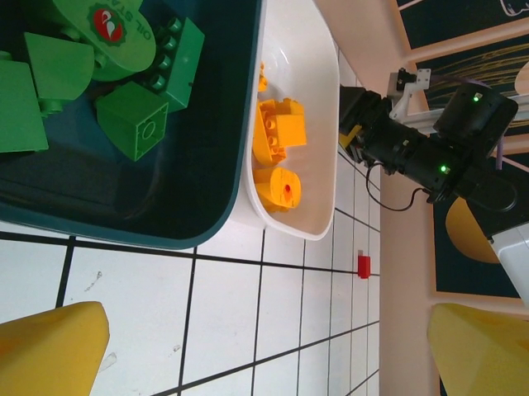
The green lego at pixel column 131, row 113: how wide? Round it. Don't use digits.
four centimetres

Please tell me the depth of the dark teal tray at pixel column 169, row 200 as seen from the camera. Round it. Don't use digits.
twenty-three centimetres

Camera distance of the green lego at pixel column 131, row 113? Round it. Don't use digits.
nineteen centimetres

